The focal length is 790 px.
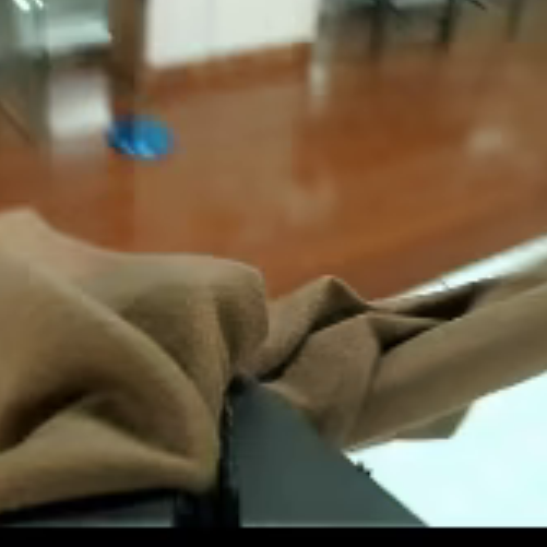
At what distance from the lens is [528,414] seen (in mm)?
1014

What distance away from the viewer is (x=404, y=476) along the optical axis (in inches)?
35.76

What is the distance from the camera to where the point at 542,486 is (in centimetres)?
93.0

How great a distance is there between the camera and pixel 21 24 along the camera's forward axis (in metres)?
1.50

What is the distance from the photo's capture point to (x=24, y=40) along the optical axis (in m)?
1.51

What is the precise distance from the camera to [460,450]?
3.121 feet

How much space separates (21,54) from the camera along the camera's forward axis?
153.0 cm

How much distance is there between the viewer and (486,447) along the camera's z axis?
37.91 inches

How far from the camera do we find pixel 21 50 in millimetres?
1525
